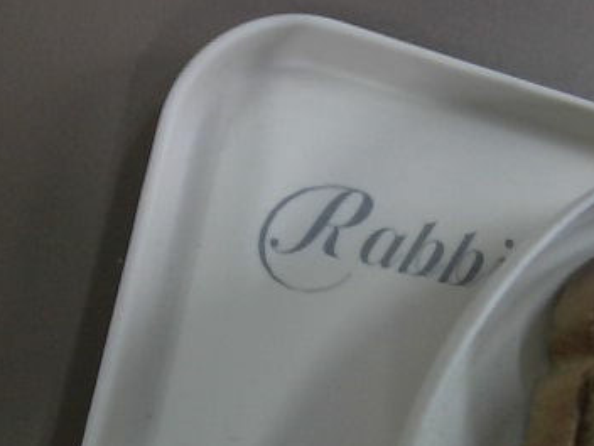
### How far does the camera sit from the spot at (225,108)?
about 18.0 centimeters

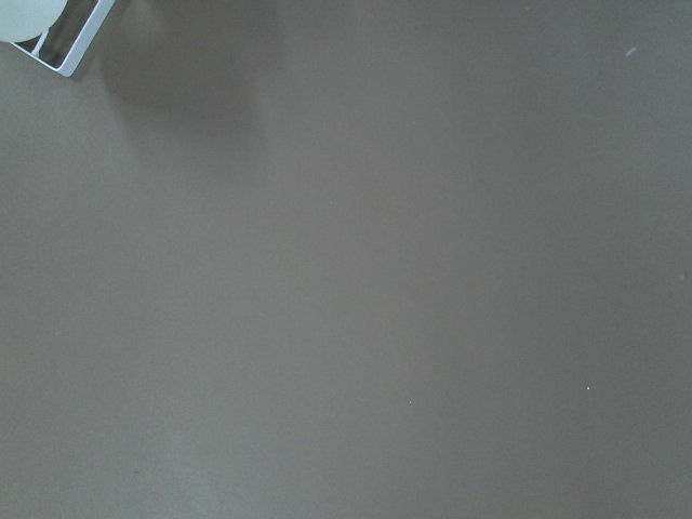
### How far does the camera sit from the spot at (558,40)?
about 36.4 centimeters

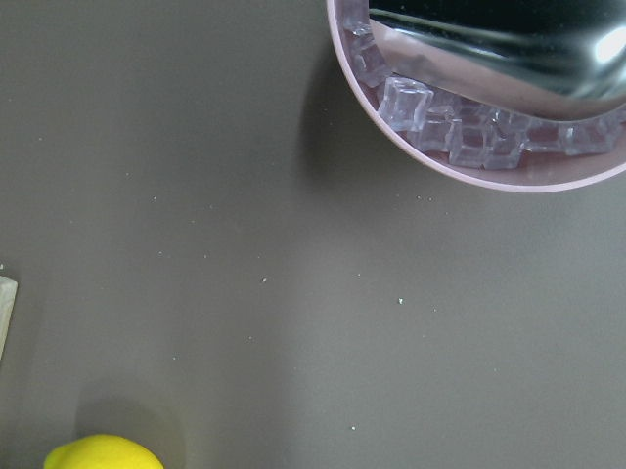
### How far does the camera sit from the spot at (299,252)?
about 32.6 centimeters

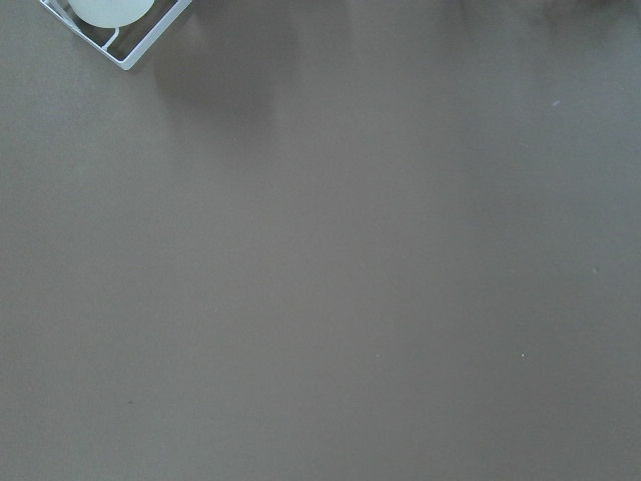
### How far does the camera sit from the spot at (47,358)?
about 41.1 centimeters

